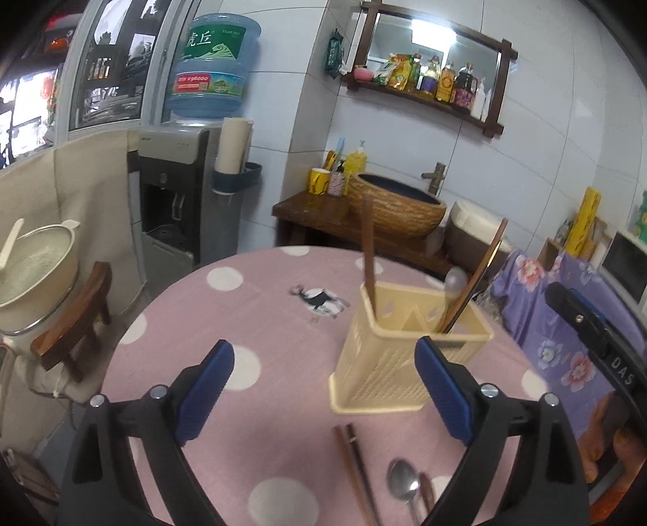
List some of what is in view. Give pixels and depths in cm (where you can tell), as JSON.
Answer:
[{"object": "cream plastic holder", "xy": [408, 356], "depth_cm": 20.9}, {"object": "round worktop", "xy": [169, 363], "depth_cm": 26.6}, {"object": "metal spoon", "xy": [404, 485]}]

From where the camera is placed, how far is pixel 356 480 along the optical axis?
7.67 inches

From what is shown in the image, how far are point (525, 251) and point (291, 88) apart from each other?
1360 mm

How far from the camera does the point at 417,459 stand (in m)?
0.23

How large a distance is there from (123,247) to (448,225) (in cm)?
121.8

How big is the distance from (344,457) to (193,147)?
760 millimetres

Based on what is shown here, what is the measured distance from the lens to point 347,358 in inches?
10.12

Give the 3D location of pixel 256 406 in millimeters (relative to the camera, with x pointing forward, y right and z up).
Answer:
(257, -81, -160)

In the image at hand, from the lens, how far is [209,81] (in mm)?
519

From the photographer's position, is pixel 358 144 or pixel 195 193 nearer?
pixel 195 193

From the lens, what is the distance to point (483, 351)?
0.41 metres

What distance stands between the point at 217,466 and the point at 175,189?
756mm

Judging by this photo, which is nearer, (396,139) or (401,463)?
(401,463)

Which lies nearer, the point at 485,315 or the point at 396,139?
the point at 485,315

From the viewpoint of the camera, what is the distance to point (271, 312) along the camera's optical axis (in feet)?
1.31

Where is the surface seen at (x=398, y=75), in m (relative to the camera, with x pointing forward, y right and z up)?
(0.783, 0.316, 0.843)

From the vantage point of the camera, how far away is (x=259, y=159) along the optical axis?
32.69 inches

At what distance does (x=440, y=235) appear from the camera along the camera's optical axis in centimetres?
95.6
